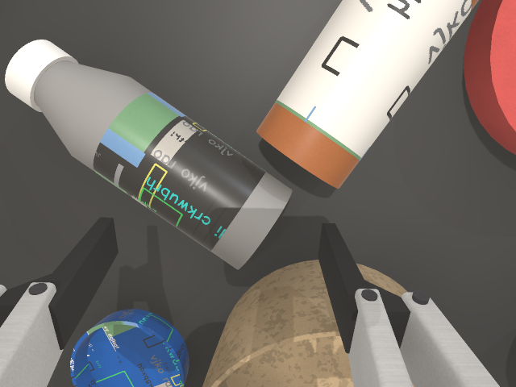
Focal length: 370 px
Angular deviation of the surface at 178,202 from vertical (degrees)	75
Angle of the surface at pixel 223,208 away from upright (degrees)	80
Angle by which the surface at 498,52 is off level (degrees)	0
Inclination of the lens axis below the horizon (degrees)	78
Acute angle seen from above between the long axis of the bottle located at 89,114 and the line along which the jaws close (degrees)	32
